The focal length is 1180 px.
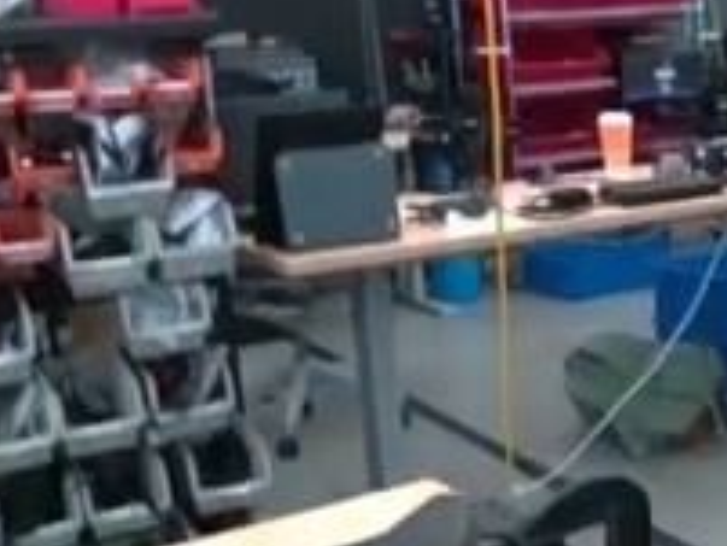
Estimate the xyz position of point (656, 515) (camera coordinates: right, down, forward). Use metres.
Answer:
(0.693, 0.571, 2.653)

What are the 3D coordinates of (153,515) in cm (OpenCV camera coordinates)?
(-37.8, 45.3, 222.4)

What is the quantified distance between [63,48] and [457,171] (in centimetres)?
127.8

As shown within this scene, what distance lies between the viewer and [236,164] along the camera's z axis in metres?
2.295

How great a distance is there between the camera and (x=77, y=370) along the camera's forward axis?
7.111 feet

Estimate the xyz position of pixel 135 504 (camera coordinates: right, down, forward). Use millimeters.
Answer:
(-411, 433, 2233)

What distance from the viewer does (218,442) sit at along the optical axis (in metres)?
2.316

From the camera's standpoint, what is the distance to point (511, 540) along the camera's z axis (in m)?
0.680

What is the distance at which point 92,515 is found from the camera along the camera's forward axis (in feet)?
7.133

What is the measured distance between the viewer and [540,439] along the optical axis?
319.9 cm

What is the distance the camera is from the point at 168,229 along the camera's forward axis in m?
2.144

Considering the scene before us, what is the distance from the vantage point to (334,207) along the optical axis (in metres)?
2.265

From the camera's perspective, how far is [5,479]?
2.102 metres

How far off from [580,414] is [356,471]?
2.246ft
